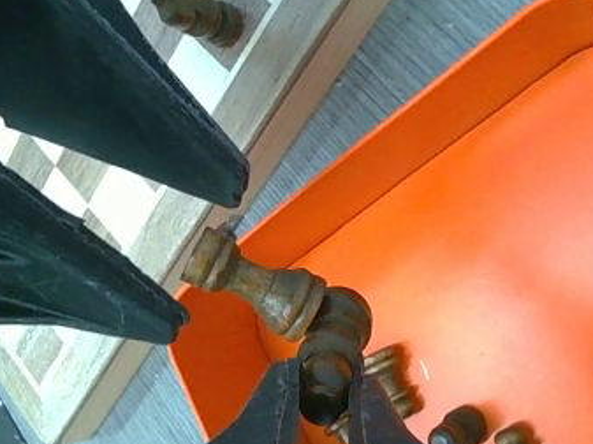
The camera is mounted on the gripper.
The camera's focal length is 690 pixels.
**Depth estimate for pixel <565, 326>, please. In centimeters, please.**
About 22.6 cm

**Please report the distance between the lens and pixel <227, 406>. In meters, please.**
About 0.253 m

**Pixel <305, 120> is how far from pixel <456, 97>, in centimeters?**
About 8.7 cm

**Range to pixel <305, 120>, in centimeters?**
About 28.7 cm

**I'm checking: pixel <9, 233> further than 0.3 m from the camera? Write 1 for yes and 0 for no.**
0

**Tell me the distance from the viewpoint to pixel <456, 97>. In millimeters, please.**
About 212 mm

